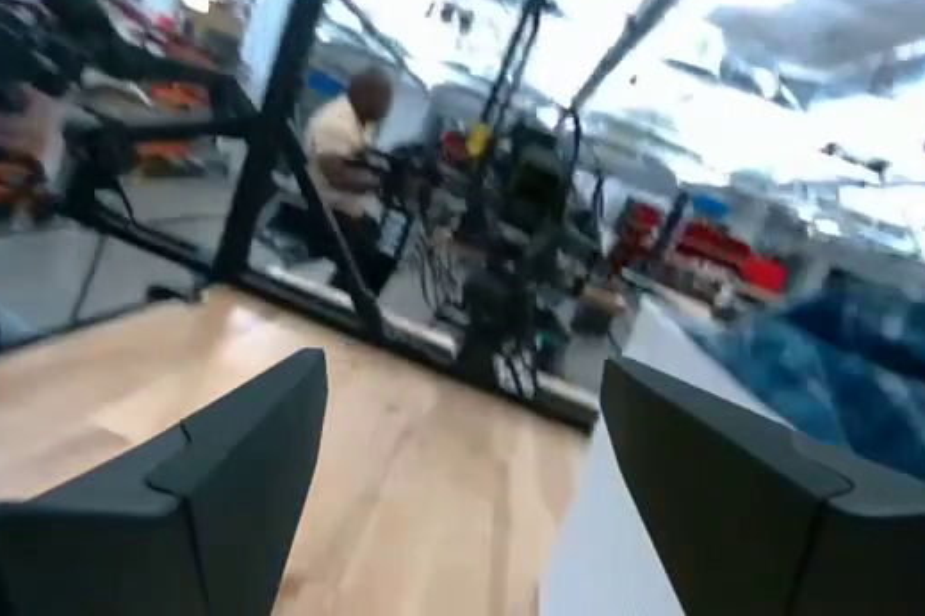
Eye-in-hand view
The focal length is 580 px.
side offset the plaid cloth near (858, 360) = Right by 17 centimetres
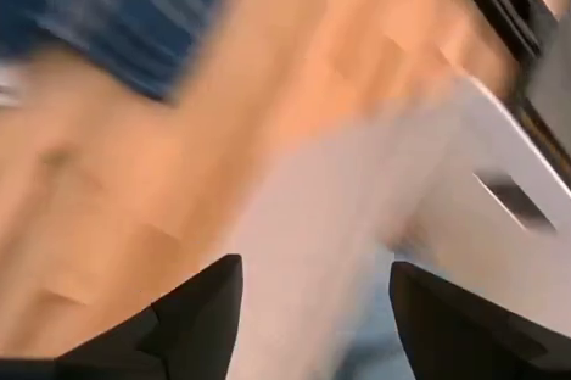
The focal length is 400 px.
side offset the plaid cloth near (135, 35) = Left by 13 centimetres
